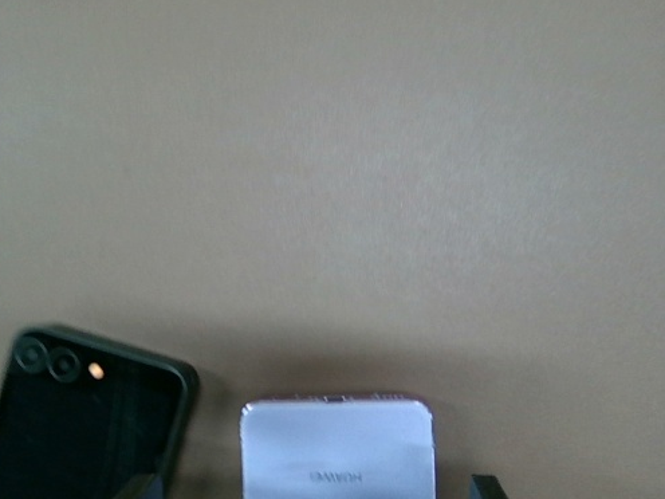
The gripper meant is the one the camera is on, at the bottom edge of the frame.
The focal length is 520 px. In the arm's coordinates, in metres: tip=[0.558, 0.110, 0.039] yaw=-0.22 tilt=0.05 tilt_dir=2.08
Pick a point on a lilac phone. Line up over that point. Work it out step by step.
Lilac phone: at (338, 498)
Where the gripper would land: (323, 454)
Gap right in the image ≈ 0.005 m
Gap up in the image ≈ -0.016 m
Image right, in the arm's axes = (cos(yaw), sin(yaw)) = (cos(-0.22), sin(-0.22)) = (0.976, -0.218)
Image up, in the arm's axes = (-sin(yaw), cos(yaw)) = (0.218, 0.976)
Move = gap right × image right + gap up × image up = 0.005 × (0.976, -0.218) + (-0.016) × (0.218, 0.976) = (0.001, -0.017) m
Target = tip + move = (0.558, 0.110) + (0.001, -0.017) = (0.559, 0.093) m
Length of the move = √(0.001² + (-0.017)²) = 0.017 m
Already lined up (within 0.02 m)? 0.017 < 0.02, so yes
